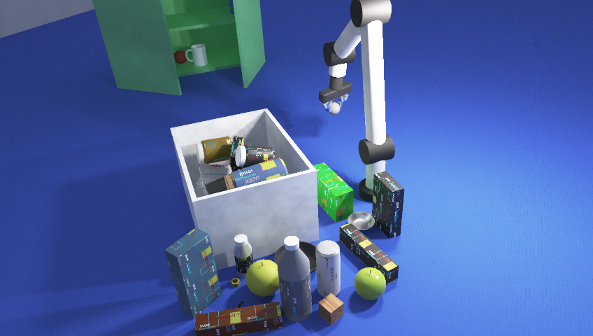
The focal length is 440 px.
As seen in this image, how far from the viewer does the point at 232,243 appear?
3.558 feet

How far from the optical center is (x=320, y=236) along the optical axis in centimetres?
119.4

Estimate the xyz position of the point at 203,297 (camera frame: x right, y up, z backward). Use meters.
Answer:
(-0.208, -0.291, -0.993)

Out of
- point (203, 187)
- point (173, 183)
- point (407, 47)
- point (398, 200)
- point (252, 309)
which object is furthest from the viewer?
point (407, 47)

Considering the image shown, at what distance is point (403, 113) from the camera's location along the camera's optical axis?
1.804 m

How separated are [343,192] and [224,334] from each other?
47.9cm

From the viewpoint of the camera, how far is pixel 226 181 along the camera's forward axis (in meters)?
1.095

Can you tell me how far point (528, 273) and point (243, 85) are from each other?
1519mm

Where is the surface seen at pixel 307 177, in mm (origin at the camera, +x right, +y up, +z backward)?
(26, -23, -1068)

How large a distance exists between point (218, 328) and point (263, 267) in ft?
0.525

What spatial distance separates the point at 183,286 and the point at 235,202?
216mm

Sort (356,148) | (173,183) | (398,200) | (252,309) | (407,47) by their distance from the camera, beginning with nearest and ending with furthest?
(252,309) → (398,200) → (173,183) → (356,148) → (407,47)

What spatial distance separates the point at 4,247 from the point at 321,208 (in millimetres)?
892

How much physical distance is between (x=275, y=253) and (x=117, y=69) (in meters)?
1.465

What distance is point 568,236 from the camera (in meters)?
1.143

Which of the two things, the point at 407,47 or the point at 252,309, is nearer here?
the point at 252,309

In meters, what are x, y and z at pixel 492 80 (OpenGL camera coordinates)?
(0.902, 0.400, -2.036)

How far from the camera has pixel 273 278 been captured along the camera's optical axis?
3.260ft

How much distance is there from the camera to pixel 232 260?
111.1 centimetres

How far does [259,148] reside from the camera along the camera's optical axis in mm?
1184

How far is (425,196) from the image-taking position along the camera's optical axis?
1322 mm

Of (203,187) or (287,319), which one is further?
(203,187)
